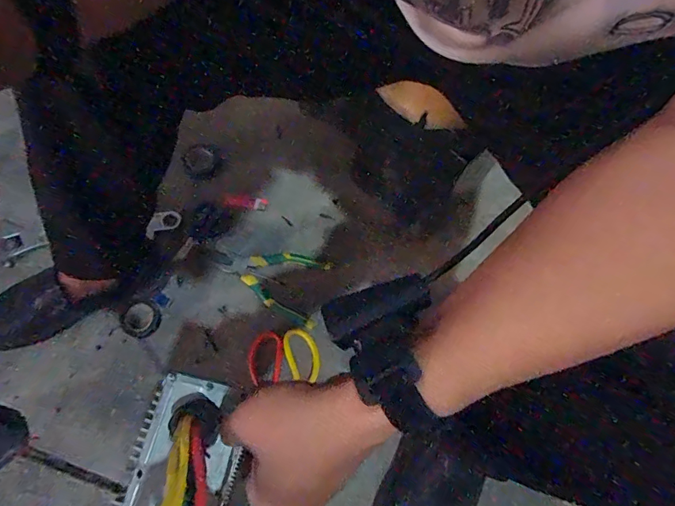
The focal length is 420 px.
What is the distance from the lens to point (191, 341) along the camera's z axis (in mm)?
653

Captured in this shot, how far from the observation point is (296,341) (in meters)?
0.653

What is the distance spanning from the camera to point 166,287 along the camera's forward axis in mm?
677

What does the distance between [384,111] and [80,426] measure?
61.1 cm

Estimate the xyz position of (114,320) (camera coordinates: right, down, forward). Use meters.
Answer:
(-0.353, 0.107, 0.643)

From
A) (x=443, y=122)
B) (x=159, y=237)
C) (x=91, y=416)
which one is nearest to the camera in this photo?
(x=443, y=122)

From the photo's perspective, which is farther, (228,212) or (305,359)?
(228,212)

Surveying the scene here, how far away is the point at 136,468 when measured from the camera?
11.63 inches

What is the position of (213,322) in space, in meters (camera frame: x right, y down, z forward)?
(-0.201, 0.112, 0.666)

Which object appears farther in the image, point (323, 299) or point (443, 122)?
point (323, 299)

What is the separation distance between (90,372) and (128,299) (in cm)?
11.9

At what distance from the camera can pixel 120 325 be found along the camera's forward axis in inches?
25.36

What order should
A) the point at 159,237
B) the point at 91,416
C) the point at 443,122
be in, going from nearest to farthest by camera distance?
the point at 443,122, the point at 91,416, the point at 159,237

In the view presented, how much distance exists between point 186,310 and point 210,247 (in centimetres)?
11.6

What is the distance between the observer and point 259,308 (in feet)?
2.212

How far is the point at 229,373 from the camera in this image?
0.631 metres

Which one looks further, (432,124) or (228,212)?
(228,212)

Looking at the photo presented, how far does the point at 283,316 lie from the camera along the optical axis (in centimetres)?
66.9

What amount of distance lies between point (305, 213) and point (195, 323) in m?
0.268

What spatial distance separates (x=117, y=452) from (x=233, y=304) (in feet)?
0.853

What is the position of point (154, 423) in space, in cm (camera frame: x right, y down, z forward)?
(-13.6, 12.7, 30.7)

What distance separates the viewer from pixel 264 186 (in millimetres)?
759

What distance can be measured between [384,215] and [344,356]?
23.3 cm
